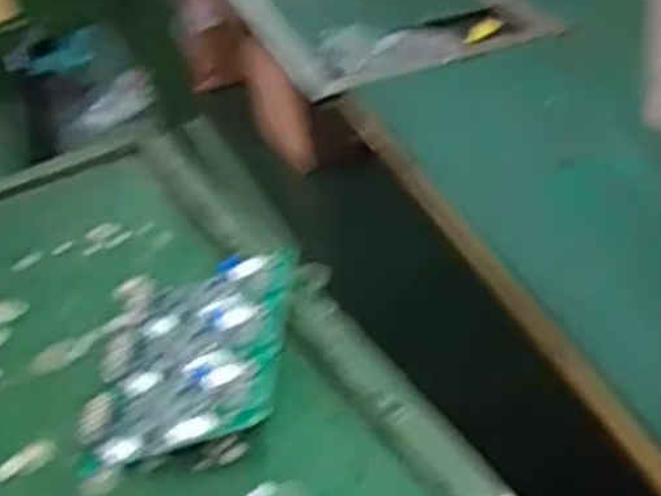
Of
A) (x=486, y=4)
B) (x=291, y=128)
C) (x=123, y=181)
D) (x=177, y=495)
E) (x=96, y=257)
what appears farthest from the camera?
(x=291, y=128)

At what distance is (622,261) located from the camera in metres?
0.686

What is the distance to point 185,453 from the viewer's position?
51.4 centimetres

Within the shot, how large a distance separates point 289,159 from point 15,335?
1659 millimetres

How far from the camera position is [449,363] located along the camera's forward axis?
105.4 centimetres

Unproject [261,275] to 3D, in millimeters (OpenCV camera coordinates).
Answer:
(-42, 17, 600)

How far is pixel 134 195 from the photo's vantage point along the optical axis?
0.756 m

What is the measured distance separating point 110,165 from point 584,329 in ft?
1.351

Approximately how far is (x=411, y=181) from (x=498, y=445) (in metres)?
0.315

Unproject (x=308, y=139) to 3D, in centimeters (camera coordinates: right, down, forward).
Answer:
(-4.9, -24.8, 219.2)

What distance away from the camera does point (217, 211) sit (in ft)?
2.267

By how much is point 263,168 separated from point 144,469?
1941mm

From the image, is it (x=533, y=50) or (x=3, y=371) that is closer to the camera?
(x=3, y=371)

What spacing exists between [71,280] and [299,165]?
5.289 ft

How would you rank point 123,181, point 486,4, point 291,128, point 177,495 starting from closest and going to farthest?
point 177,495, point 123,181, point 486,4, point 291,128

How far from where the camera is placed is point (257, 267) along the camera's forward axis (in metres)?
0.607

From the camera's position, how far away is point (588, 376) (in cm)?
58.9

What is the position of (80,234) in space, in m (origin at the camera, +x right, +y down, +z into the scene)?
(-0.181, -0.010, 0.723)

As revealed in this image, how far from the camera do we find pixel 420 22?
1079mm

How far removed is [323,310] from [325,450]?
0.095m

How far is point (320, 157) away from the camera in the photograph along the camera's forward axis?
7.231 feet

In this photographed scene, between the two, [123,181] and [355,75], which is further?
[355,75]
